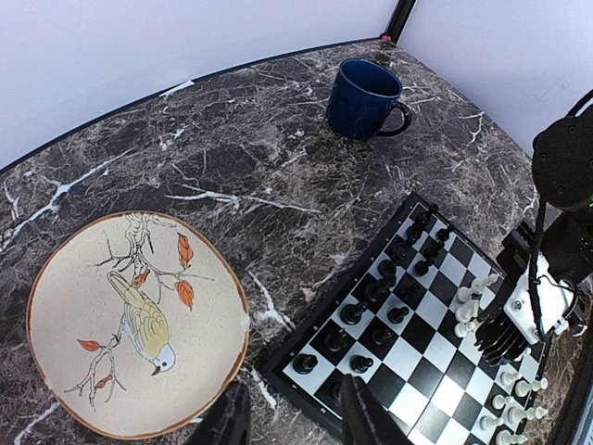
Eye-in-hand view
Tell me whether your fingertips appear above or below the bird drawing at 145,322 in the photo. below
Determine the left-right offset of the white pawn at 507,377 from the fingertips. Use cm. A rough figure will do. right: 23
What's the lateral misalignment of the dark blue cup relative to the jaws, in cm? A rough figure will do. right: 8
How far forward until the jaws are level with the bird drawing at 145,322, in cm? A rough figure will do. 13
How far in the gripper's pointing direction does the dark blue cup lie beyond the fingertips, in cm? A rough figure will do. 35
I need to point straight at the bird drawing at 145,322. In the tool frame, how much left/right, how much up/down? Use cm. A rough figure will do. left: 13; down: 9
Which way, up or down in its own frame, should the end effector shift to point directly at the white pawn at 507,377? down
